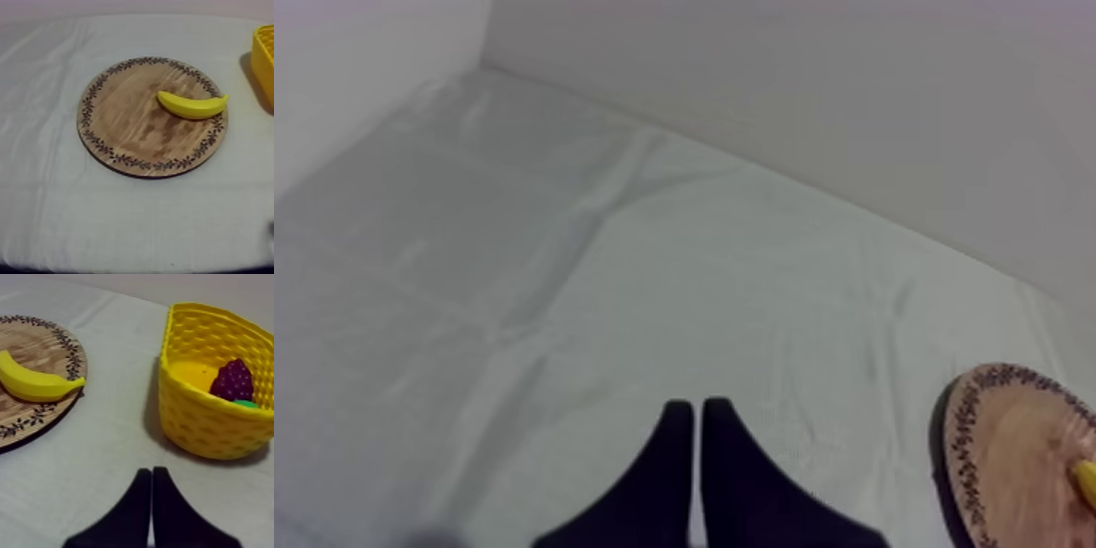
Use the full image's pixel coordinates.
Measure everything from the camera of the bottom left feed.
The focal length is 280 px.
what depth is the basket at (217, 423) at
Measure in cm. 27
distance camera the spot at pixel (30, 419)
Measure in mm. 315
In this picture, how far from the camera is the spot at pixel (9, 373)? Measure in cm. 33
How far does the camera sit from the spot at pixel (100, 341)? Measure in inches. 18
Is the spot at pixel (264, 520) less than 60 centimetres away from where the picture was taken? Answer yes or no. yes
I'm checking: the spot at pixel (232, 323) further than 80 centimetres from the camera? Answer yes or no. no
